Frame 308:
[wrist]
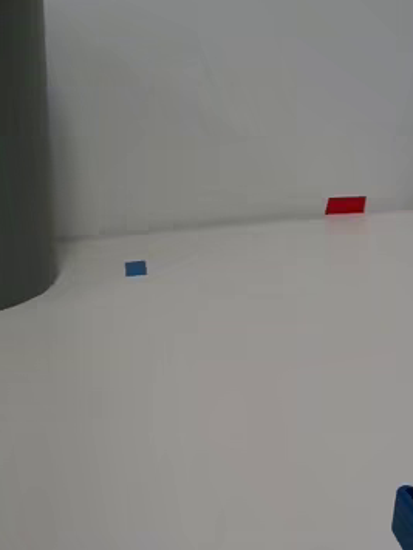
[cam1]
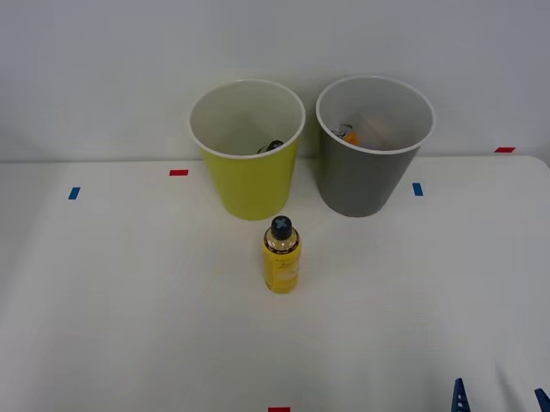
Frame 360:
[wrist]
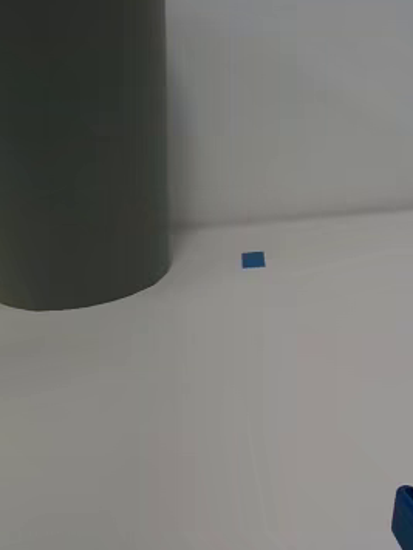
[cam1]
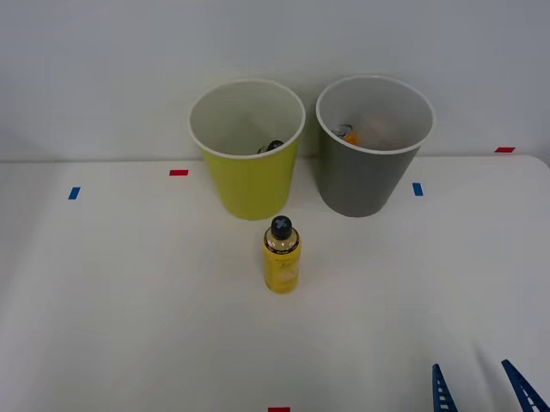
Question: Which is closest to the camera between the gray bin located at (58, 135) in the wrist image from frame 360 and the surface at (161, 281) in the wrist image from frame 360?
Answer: gray bin located at (58, 135) in the wrist image from frame 360

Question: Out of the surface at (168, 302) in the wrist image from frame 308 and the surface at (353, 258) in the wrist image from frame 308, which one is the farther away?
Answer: surface at (353, 258) in the wrist image from frame 308

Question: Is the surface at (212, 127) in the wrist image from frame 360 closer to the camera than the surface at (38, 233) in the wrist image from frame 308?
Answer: Nope.

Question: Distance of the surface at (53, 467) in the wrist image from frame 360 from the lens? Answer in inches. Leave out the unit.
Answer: 11.0

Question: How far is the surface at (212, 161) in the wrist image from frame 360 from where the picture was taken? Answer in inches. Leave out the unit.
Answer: 23.6

